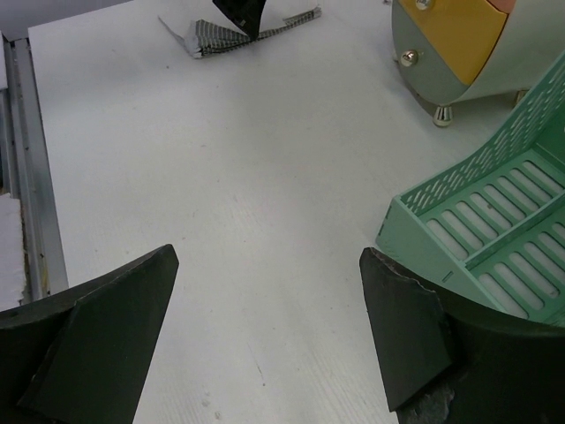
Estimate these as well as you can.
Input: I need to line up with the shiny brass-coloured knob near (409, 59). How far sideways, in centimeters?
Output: right: 17.8 cm
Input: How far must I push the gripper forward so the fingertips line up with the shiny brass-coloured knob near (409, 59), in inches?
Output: roughly 15.3 in
